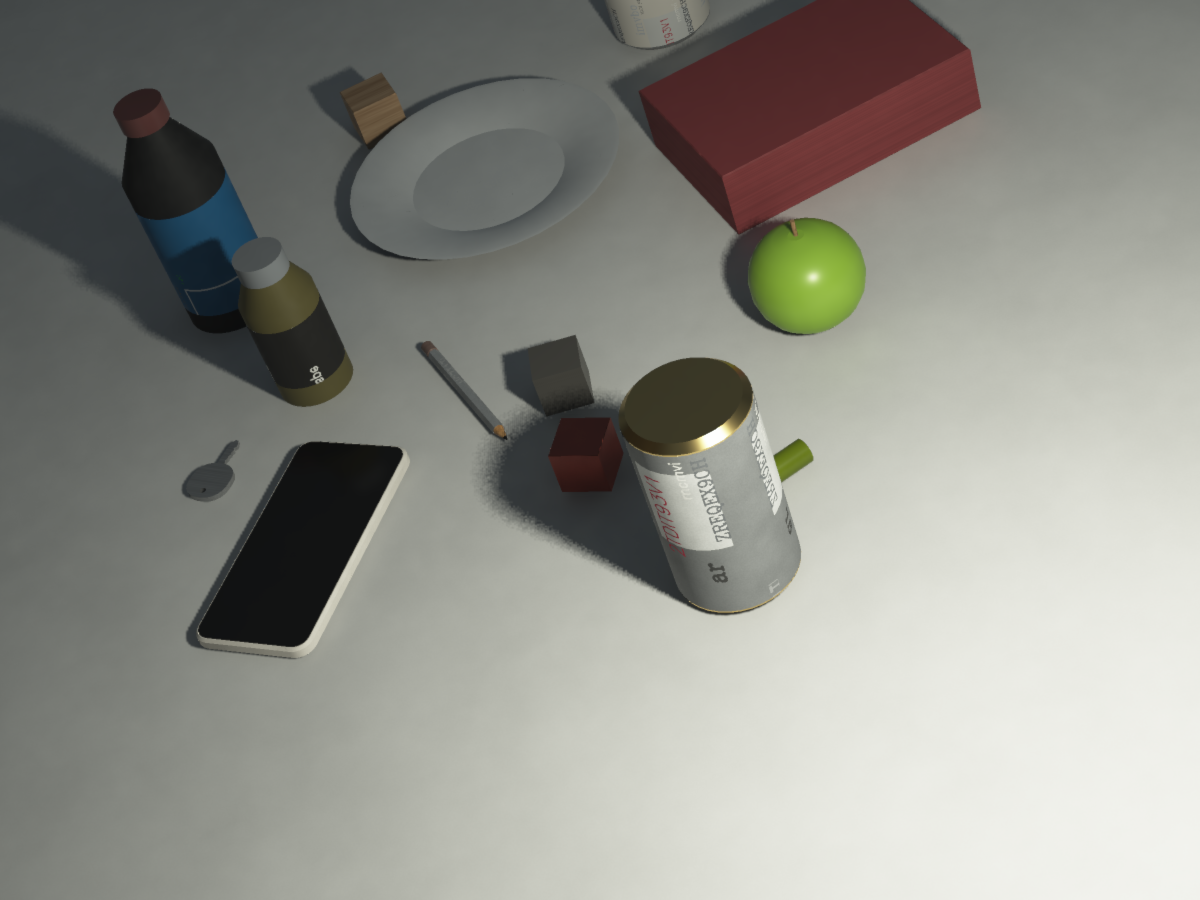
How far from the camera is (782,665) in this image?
113.1 centimetres

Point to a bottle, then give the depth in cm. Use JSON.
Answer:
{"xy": [290, 325], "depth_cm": 132.3}

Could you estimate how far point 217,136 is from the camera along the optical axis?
1.597 m

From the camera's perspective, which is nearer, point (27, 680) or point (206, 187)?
point (27, 680)

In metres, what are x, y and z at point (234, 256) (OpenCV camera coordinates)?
(-0.208, -0.110, 1.319)

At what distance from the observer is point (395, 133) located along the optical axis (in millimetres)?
1516

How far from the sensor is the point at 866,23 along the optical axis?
4.628 feet

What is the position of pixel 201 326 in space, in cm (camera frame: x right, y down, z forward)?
(-24.8, -7.7, 144.2)

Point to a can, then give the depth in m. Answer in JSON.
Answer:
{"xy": [711, 483], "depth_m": 1.095}

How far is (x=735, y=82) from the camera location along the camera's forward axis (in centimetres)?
140.4

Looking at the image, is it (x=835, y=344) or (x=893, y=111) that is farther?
(x=893, y=111)

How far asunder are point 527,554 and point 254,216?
1.316 feet

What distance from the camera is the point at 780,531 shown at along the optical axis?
1141 mm

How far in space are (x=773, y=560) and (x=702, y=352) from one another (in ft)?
0.653

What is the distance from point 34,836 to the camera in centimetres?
118.2

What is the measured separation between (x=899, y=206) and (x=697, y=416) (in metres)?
0.317

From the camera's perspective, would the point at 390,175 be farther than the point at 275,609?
Yes

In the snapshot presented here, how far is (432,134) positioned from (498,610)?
424 mm

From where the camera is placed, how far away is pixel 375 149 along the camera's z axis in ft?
4.950
